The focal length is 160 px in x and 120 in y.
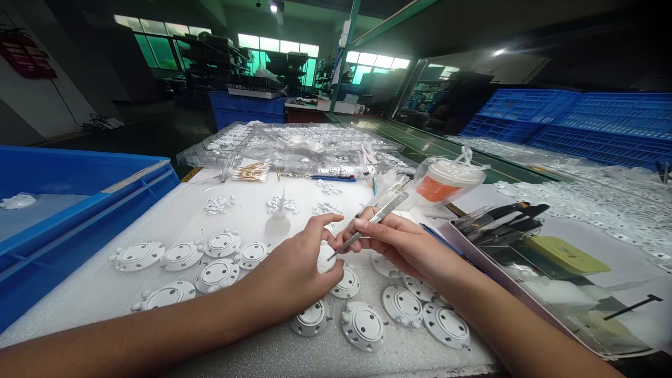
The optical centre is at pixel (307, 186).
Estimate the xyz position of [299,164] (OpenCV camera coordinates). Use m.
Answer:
(-0.020, -0.070, 0.401)

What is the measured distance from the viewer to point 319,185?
38.2 centimetres

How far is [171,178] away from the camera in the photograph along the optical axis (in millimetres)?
364

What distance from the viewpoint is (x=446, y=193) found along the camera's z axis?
12.27 inches

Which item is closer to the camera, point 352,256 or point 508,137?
point 352,256

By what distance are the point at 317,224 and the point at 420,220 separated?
253mm

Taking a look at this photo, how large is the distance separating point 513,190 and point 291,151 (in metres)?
0.63

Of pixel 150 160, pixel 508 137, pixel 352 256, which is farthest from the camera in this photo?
pixel 508 137

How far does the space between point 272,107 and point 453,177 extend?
1.68 metres

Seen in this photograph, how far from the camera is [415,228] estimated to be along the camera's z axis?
16.5 centimetres

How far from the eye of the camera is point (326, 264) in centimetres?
16.4

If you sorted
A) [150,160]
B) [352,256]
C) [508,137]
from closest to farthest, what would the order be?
[352,256]
[150,160]
[508,137]

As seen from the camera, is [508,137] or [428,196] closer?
[428,196]

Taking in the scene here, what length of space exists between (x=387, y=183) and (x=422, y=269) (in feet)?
0.79

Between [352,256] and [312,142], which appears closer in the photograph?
[352,256]

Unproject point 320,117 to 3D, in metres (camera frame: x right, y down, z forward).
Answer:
(0.133, -0.966, 1.747)

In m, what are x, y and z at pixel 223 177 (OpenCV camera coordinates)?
(-0.185, -0.027, 0.361)

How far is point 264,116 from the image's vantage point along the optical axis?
1549 mm

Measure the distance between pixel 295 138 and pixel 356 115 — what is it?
1.56 metres

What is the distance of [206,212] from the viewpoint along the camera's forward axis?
10.59 inches

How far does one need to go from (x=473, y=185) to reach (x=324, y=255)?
1.026 ft

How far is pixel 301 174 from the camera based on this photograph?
0.41 meters

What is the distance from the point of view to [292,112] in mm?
1687
